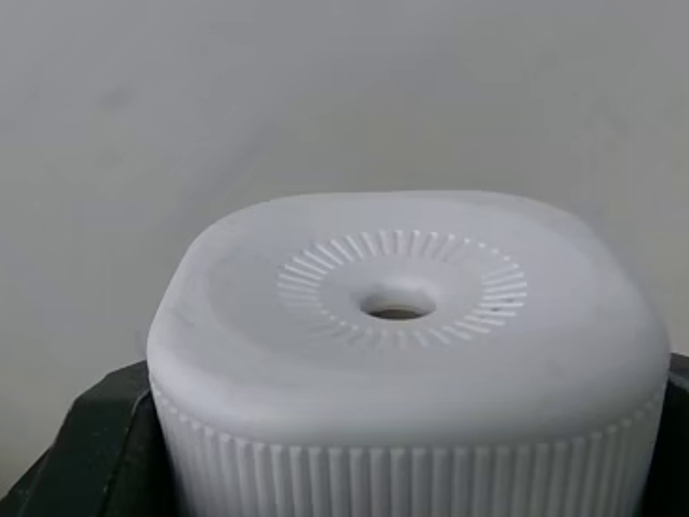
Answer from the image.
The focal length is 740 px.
Q1. How far is the point at (174, 336) from me, looking through this camera?
A1. 7.2cm

Q2. How far would I have to move to get from the mosquito repellent heater at (406, 408) to the point at (601, 393) in a straight line?
A2. 1.8cm

Q3. Can you tell if the point at (53, 163) is more than 62cm away from the camera?
A3. nope

